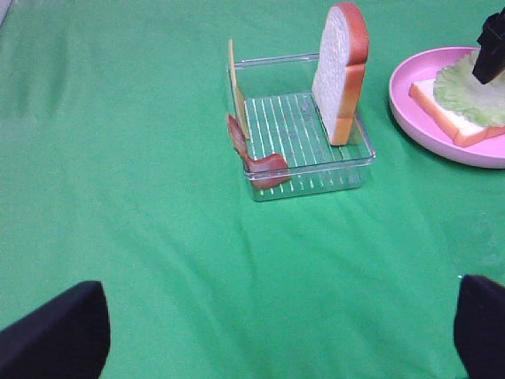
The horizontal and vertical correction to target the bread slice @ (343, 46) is seven centimetres right and five centimetres up.
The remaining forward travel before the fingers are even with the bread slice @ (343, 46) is thirty-six centimetres.
